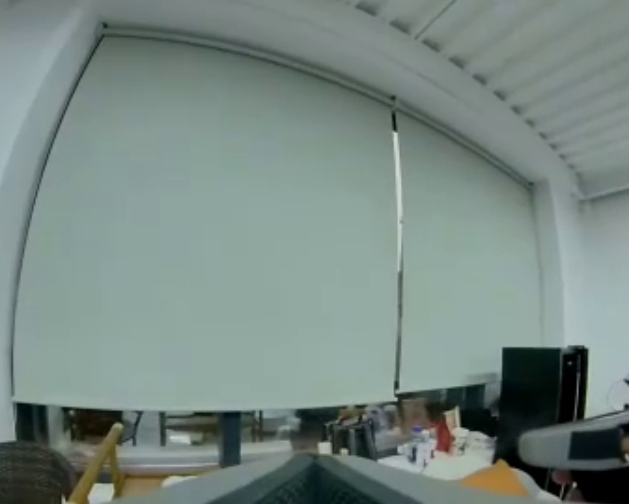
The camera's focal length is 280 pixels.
Prompt: how far between the spot at pixel (568, 391) and the spot at pixel (545, 353)
Measure in meters.
Response: approximately 0.33 m

Prompt: From this vantage point, how far off is the spot at pixel (335, 370)? Measure in meters.
Response: approximately 1.23 m

Prompt: Under 2 m from the camera, the spot at pixel (295, 402)?
Response: yes

Prompt: Straight-line distance, the spot at pixel (335, 370) to the spot at pixel (415, 488)? Measure in meters.
Response: approximately 1.26 m

Prompt: Give me the depth of the spot at pixel (127, 344). Measure in meters.
Response: approximately 0.91 m

Prompt: How much larger is the depth of the spot at pixel (174, 424) than that of the spot at pixel (415, 488)? Measure in meters.
Response: approximately 1.22 m

